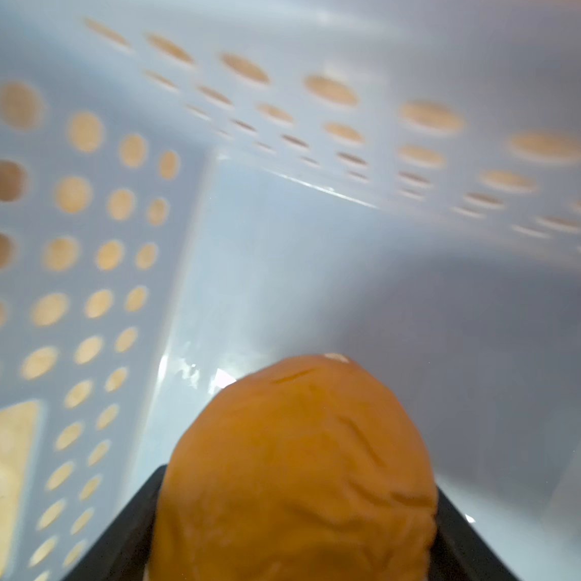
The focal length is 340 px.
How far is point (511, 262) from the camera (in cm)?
9.9
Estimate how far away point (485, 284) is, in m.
0.10
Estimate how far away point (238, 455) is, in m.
0.07
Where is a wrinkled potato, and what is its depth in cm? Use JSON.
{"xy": [294, 481], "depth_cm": 6.9}
